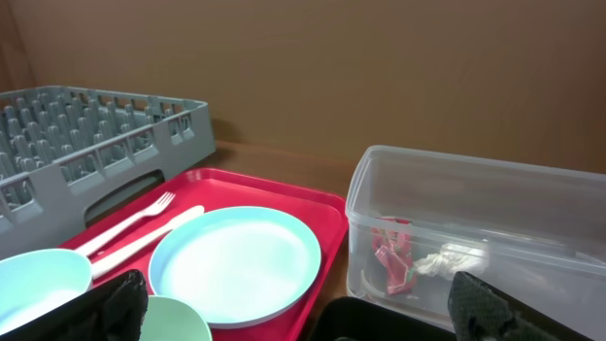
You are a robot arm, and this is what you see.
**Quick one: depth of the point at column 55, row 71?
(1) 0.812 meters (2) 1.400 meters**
1

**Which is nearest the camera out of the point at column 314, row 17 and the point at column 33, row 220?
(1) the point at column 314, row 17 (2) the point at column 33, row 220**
2

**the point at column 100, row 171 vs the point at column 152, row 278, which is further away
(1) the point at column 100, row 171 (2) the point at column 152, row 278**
1

